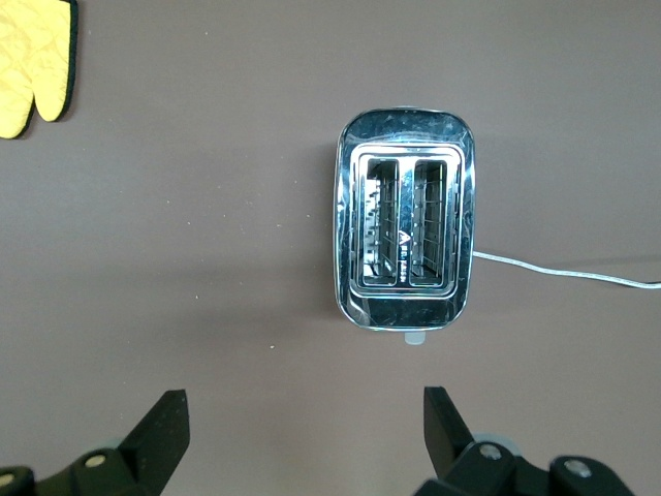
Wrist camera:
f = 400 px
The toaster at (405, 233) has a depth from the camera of 439 mm.
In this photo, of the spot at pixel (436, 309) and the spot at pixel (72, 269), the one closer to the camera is the spot at pixel (436, 309).
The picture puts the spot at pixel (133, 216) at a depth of 621 mm.
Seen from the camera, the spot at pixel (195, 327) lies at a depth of 639 mm.
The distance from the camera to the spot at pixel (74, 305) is 637 mm.
